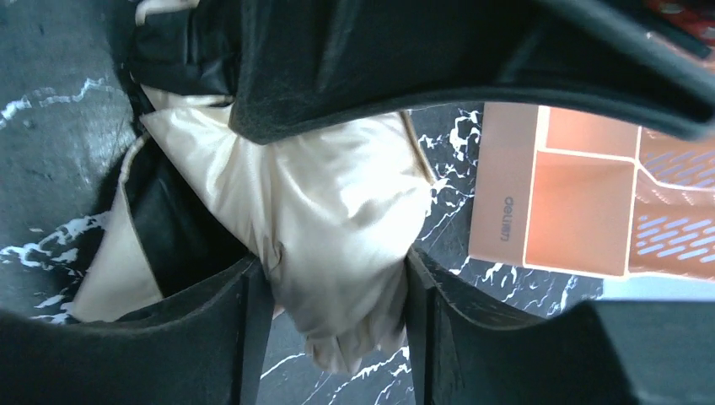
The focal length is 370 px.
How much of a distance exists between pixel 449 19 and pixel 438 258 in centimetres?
19.1

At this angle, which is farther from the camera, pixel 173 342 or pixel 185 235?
pixel 185 235

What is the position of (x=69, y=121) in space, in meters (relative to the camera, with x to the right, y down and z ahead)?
(-0.089, -0.026, 0.111)

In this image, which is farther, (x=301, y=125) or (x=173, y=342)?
(x=301, y=125)

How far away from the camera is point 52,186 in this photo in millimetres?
110

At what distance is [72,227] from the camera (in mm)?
114

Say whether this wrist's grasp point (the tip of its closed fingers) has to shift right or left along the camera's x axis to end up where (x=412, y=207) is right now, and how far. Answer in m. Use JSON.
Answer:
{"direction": "right", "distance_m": 0.026}

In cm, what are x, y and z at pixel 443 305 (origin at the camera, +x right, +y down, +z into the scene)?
(1.9, 2.2, 8.1)

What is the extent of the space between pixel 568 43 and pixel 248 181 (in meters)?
0.093

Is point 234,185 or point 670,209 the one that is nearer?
point 234,185

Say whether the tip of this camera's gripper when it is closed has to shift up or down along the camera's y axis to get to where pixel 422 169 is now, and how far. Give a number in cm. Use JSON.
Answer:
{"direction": "up", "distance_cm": 3.1}

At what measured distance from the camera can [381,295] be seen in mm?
122

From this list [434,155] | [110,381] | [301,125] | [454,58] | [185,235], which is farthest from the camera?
[434,155]

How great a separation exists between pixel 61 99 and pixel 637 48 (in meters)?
0.147

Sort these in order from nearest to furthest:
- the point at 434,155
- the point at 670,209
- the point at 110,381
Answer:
the point at 110,381 < the point at 434,155 < the point at 670,209

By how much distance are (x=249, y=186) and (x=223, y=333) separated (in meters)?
0.049

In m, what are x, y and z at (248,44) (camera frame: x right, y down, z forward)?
(-0.030, -0.045, 0.101)

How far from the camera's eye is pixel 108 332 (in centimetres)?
4.5

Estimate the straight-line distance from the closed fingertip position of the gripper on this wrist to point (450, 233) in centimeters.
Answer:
13.1

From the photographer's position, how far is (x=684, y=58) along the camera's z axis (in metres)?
0.062

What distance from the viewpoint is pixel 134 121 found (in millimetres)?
123

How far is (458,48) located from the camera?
79mm

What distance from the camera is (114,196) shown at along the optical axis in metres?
0.121

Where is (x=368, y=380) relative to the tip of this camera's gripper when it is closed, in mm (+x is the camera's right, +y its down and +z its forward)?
(14, 82, 60)

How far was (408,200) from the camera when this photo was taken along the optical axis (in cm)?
12.3

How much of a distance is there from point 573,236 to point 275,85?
263 millimetres

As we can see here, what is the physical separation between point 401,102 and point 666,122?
5.3cm
